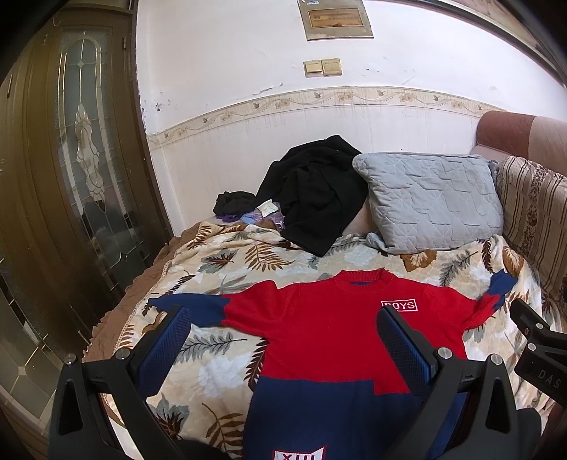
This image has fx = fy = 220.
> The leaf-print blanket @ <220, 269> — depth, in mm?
~671 mm
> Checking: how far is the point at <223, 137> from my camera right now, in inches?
~40.3 in
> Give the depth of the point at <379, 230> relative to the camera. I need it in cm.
~64.9 cm
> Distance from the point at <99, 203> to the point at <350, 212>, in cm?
~113.6 cm
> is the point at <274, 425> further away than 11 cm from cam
Yes
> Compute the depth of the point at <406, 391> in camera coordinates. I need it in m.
~0.253 m
